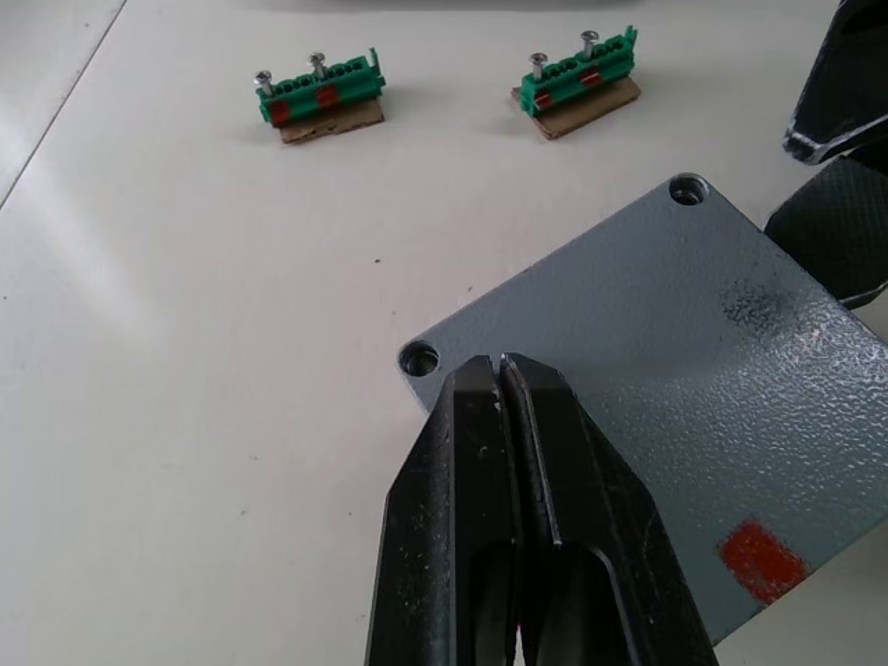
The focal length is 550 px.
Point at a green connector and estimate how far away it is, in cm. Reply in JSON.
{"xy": [559, 82], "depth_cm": 20.3}
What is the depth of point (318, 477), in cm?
16.1
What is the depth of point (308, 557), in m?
0.15
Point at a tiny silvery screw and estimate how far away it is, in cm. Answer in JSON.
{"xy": [537, 58], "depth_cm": 19.8}
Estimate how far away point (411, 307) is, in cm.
18.4
